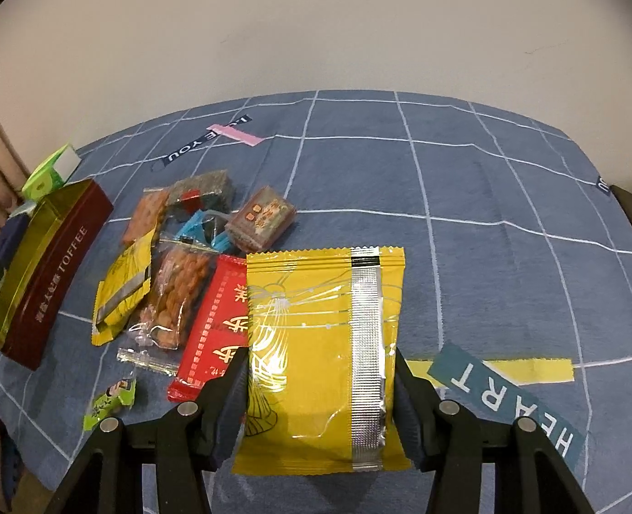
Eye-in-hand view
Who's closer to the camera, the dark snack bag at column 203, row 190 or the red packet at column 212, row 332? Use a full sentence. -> Depth-wise, of the dark snack bag at column 203, row 190 and the red packet at column 212, row 332, the nearer is the red packet.
